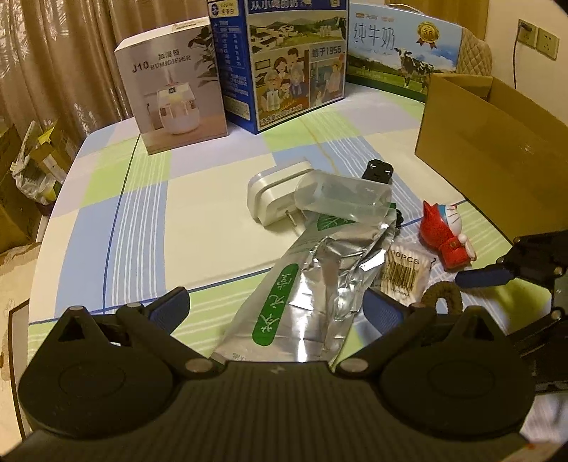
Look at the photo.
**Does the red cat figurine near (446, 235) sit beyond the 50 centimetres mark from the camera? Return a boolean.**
False

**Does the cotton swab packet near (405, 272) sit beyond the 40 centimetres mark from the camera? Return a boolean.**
False

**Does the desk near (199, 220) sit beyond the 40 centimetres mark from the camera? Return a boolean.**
False

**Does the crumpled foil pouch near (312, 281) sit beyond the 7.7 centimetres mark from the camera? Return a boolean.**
True

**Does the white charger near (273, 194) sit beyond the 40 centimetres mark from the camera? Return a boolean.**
False

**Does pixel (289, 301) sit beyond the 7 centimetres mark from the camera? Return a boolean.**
True

